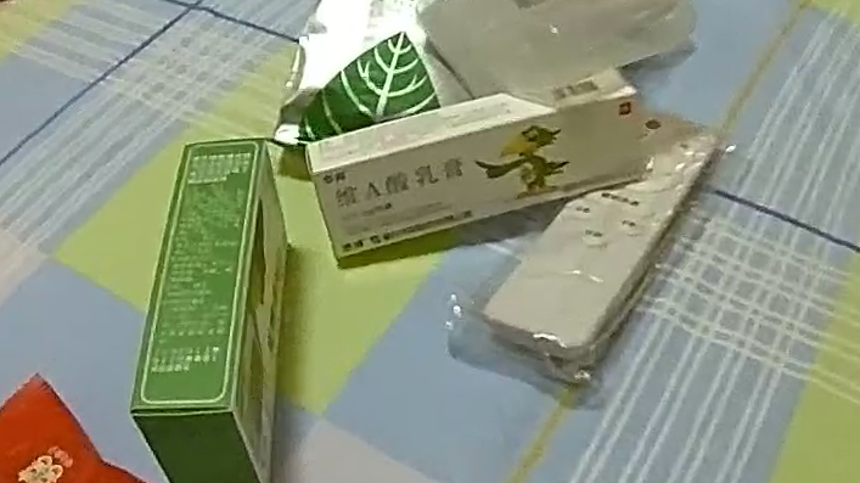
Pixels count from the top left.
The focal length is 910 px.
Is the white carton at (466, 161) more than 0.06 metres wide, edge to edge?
no

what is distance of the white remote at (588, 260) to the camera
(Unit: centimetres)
Maybe 32.6 centimetres.

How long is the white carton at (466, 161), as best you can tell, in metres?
That's around 0.132 metres.

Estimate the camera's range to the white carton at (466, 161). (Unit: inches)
Estimated at 13.1 inches.

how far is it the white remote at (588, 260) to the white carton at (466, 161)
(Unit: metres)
That's roughly 0.058 metres.

